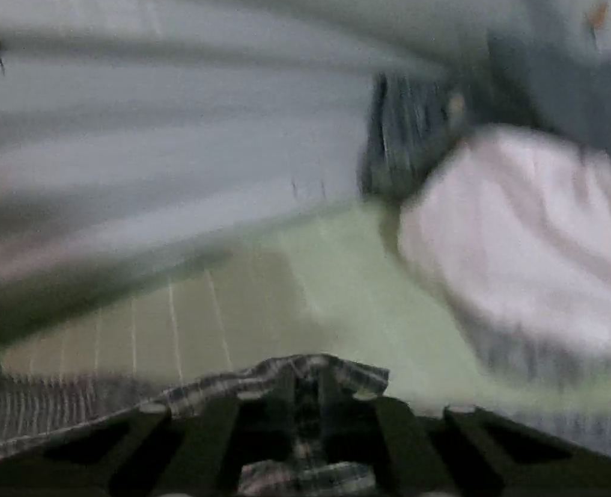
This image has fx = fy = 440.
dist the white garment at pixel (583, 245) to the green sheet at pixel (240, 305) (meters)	0.258
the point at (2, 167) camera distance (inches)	12.1
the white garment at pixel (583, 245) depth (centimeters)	23.7
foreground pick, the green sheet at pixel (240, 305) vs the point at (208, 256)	green sheet at pixel (240, 305)
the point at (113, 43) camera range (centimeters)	30.7
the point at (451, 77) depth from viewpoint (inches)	16.4
